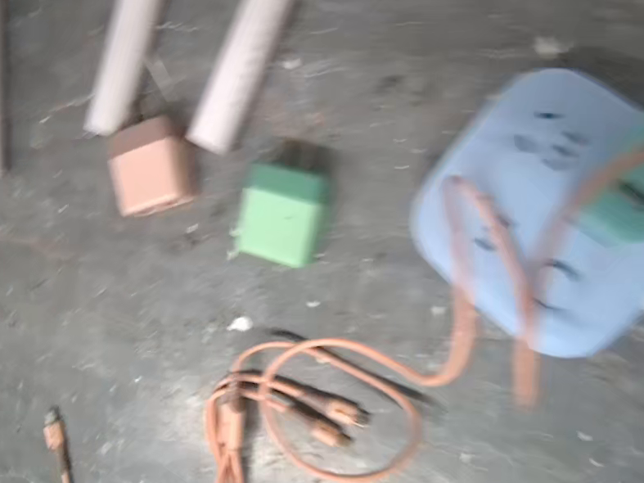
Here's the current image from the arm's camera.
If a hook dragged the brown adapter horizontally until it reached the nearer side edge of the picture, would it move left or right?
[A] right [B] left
B
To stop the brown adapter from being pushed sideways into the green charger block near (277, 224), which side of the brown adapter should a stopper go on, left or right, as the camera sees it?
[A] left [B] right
B
